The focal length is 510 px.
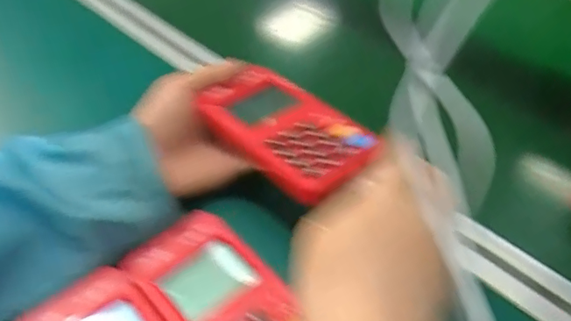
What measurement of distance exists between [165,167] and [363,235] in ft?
0.551

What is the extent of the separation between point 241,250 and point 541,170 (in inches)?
10.52

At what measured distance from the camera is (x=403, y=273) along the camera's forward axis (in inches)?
10.61

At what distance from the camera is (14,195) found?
0.984 ft

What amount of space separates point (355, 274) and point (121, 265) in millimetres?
147

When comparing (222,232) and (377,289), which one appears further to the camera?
(222,232)

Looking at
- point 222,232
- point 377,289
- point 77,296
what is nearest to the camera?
point 377,289

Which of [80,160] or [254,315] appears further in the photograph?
[80,160]

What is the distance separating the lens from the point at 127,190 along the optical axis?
0.323m

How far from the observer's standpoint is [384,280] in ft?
0.886

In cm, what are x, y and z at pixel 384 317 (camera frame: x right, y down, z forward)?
(5.2, 8.3, 26.8)

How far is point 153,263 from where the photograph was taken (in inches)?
12.64

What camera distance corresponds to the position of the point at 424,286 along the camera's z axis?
0.266 meters

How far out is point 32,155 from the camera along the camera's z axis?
1.075ft

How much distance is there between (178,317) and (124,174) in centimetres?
9.6

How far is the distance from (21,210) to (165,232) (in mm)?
86

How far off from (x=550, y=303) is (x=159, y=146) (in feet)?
0.938

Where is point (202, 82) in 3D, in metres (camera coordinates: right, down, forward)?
(-0.061, -0.058, 0.377)

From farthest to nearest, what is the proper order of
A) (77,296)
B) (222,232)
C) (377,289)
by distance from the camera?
1. (222,232)
2. (77,296)
3. (377,289)

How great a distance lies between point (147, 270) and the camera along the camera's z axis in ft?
1.045

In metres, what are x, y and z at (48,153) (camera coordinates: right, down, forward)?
(-0.154, -0.005, 0.330)

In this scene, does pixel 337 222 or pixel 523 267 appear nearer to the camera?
pixel 337 222

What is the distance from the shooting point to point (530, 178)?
42.0 centimetres
